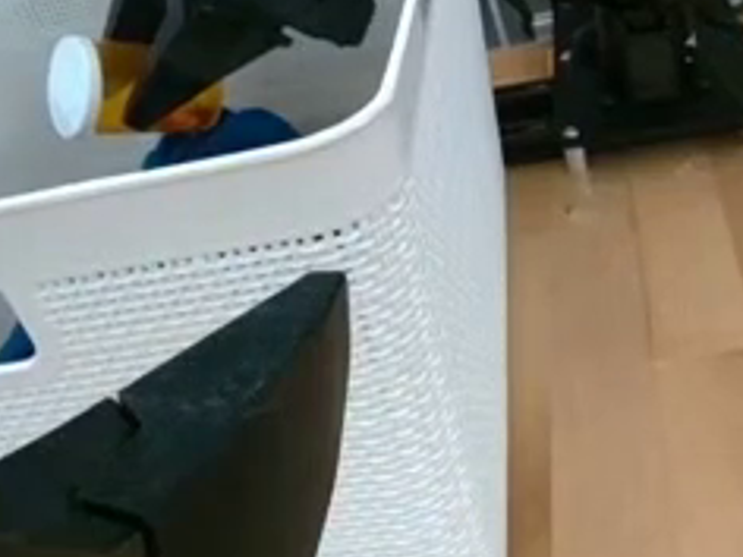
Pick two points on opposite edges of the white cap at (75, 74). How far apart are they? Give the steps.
Actual size: about 4.6 cm
Endpoints: (75, 36), (75, 136)
Apparent size = 136 - 36 = 100 px
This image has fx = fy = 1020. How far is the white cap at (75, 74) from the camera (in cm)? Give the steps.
Depth = focal length * actual size / apparent size = 1020 * 4.6 / 100 = 46.9 cm
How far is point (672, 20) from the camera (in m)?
0.589
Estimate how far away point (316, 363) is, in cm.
9.1
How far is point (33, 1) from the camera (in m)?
0.592
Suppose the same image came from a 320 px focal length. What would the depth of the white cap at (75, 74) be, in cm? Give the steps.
Depth = focal length * actual size / apparent size = 320 * 4.6 / 100 = 14.7 cm
